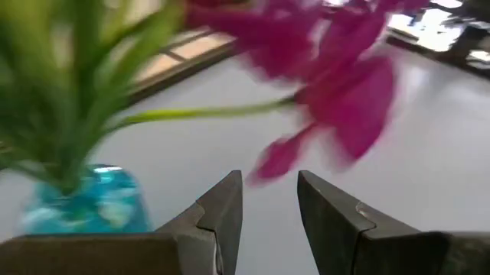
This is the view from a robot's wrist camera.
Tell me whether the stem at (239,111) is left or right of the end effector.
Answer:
Confirmed: left.
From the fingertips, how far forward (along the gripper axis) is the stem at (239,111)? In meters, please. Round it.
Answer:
The stem at (239,111) is 0.26 meters ahead.
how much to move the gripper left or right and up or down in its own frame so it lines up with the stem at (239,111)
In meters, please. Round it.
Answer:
You'd move 0.02 meters to the left and 0.03 meters down.
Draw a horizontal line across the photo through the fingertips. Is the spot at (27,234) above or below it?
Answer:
In the photo, the spot at (27,234) is below the fingertips.
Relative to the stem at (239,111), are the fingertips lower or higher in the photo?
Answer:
The fingertips are lower in the photo.
